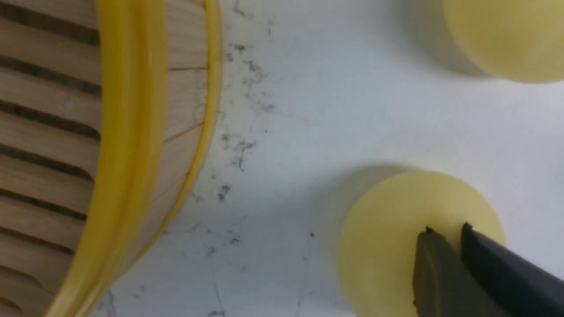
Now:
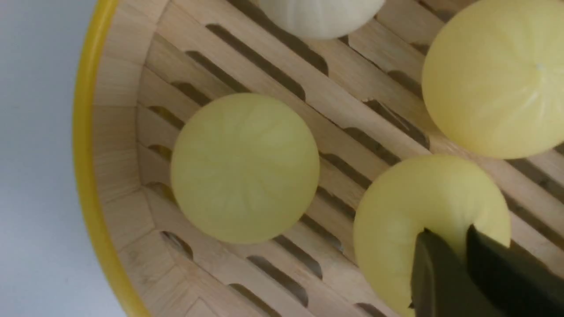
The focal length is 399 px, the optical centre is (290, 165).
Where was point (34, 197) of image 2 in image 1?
out of view
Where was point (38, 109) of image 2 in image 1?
out of view
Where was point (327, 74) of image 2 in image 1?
out of view
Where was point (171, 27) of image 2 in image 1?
out of view
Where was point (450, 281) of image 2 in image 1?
on the gripper
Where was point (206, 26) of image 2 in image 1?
out of view
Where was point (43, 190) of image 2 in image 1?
out of view
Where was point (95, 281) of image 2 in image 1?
out of view
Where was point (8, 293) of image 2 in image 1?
out of view
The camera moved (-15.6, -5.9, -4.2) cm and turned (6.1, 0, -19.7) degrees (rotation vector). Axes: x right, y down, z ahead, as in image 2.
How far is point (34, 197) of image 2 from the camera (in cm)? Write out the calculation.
Same point in image 1: out of view, so can't triangulate
Estimated depth: about 22.3 cm
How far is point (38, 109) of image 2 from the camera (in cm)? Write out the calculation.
Same point in image 1: out of view, so can't triangulate
Estimated depth: about 21.9 cm
